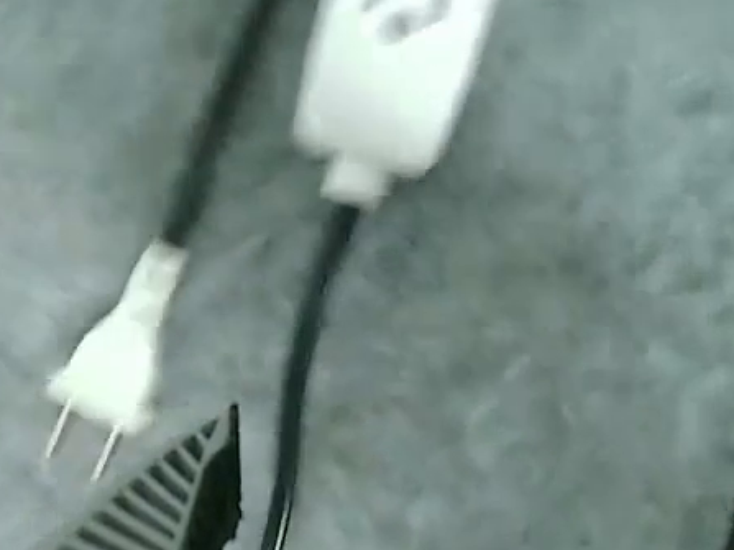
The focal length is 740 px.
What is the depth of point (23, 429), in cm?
18.5
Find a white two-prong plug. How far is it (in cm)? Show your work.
Pixel: (107, 383)
Edge pixels: (88, 334), (155, 383)
Apparent size = sqrt((155 - 88)^2 + (383 - 334)^2) = 83 px
True size: about 2.0 cm
Depth = focal length * true size / apparent size = 740 * 2.0 / 83 = 17.8 cm
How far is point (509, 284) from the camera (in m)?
0.162
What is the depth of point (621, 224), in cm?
15.7
